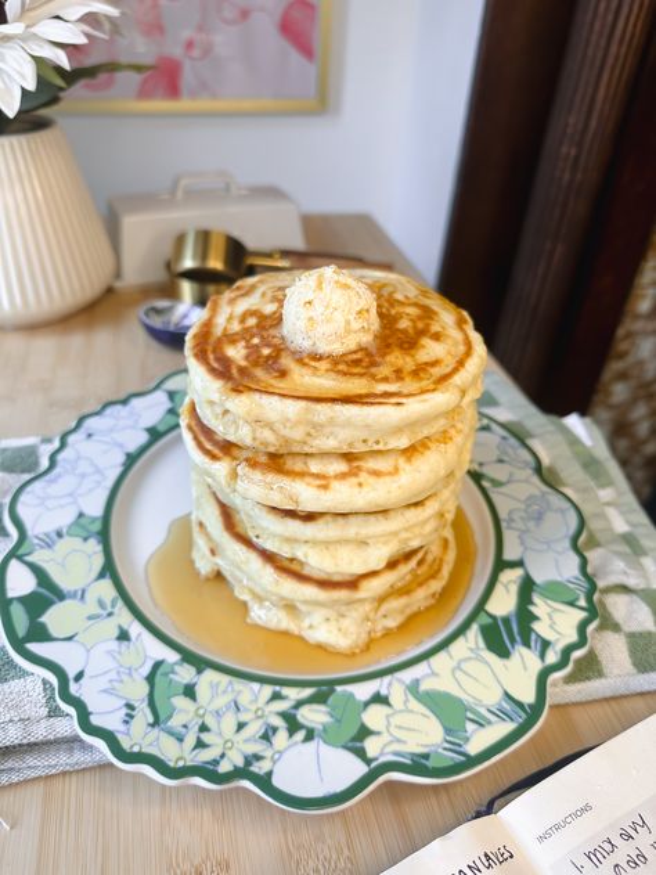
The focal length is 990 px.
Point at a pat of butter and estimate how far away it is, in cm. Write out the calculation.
Location: (328, 313)
Endpoints: (283, 314), (377, 312)
Span in the image = √((377 − 283)² + (314 − 312)²) = 94 px
Physical span ≈ 4.0 cm
Distance from the camera = focal length × physical span ÷ span in the image = 990 × 4.0 ÷ 94 = 42.1 cm
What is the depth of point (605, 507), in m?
0.553
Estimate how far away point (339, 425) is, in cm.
40.4
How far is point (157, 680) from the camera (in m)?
0.417
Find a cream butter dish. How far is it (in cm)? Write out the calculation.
Location: (197, 211)
Endpoints: (111, 236), (295, 205)
Span in the image = √((295 − 111)² + (236 − 205)²) = 187 px
Physical span ≈ 14.6 cm
Distance from the camera = focal length × physical span ÷ span in the image = 990 × 14.6 ÷ 187 = 77.3 cm
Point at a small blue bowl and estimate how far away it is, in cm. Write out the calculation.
Location: (169, 320)
Endpoints: (139, 319), (197, 320)
Span in the image = √((197 − 139)² + (320 − 319)²) = 58 px
Physical span ≈ 4.1 cm
Distance from the camera = focal length × physical span ÷ span in the image = 990 × 4.1 ÷ 58 = 70.0 cm
